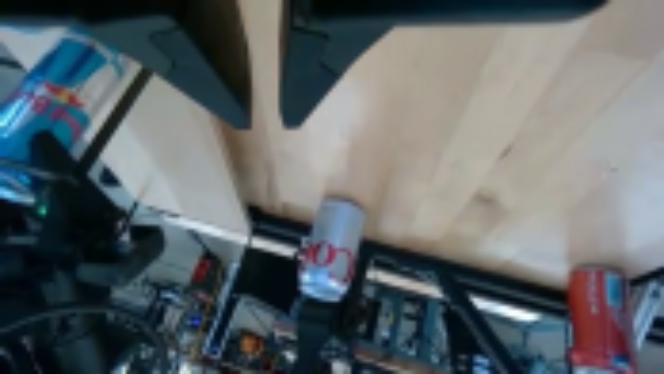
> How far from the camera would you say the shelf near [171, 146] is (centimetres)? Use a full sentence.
The estimated depth of the shelf near [171, 146] from the camera is 45.0 centimetres.
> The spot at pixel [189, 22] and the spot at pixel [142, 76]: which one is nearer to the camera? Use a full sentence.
Of the spot at pixel [189, 22] and the spot at pixel [142, 76], the lower depth value goes to the spot at pixel [189, 22].
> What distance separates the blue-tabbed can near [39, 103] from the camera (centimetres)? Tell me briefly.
The depth of the blue-tabbed can near [39, 103] is 26.1 centimetres.
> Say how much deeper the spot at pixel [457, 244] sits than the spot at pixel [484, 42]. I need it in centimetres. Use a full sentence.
Depth-wise, the spot at pixel [457, 244] exceeds the spot at pixel [484, 42] by 29.3 centimetres.
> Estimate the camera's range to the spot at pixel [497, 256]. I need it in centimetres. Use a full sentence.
Looking through the camera, the spot at pixel [497, 256] is about 57.8 centimetres away.
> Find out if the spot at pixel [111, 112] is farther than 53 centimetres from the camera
no
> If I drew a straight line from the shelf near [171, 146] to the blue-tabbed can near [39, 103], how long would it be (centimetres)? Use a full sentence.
distance from the shelf near [171, 146] to the blue-tabbed can near [39, 103] is roughly 19.0 centimetres
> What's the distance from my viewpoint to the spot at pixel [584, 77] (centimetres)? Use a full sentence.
The camera sees the spot at pixel [584, 77] at a depth of 29.2 centimetres.
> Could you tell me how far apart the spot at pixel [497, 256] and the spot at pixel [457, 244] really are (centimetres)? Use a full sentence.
The segment joining the spot at pixel [497, 256] and the spot at pixel [457, 244] has a length of 5.6 centimetres.
